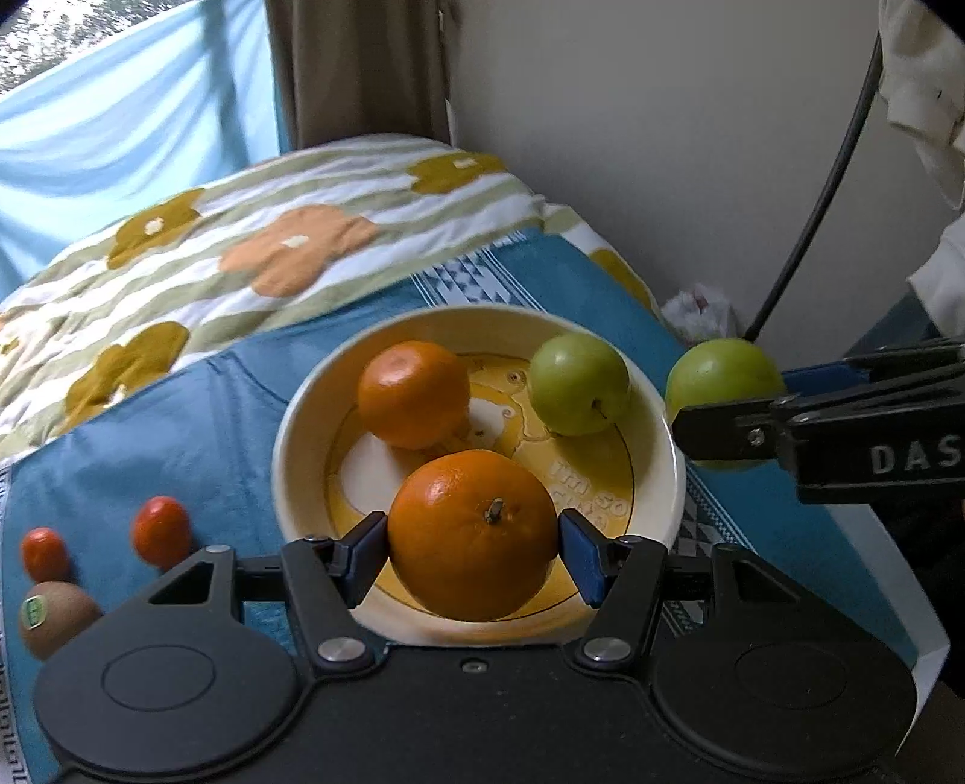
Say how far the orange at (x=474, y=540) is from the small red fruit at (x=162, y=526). Approximately 6.7 inches
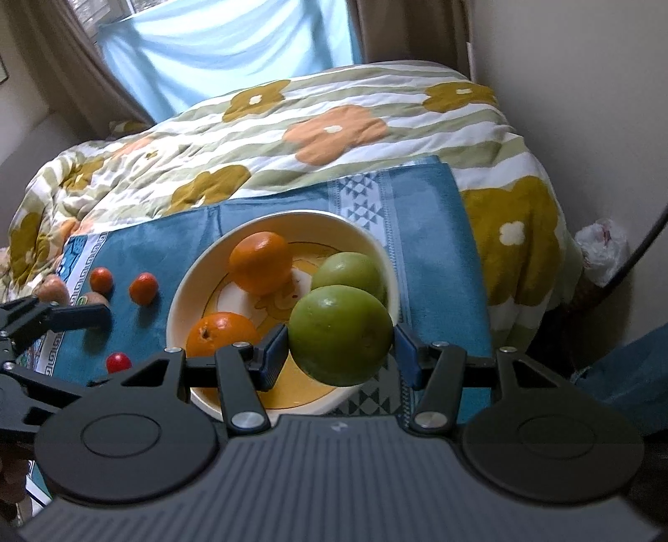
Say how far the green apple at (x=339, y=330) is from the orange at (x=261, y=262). Approximately 5.8 inches
